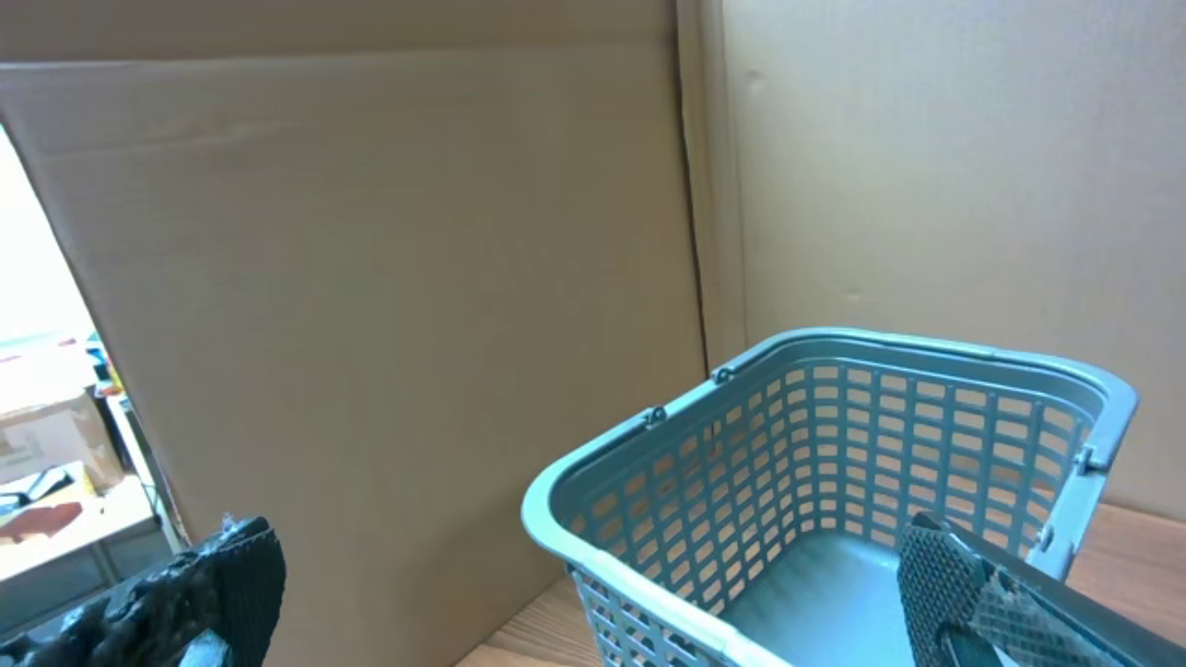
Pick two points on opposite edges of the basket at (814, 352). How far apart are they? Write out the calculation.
Actual span ≈ 35.7 cm
Edge pixels: (525, 497), (1099, 497)
Span in the image = 1099 - 525 = 574 px
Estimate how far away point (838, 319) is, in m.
0.91
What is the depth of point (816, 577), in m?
0.65
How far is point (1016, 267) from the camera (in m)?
0.73
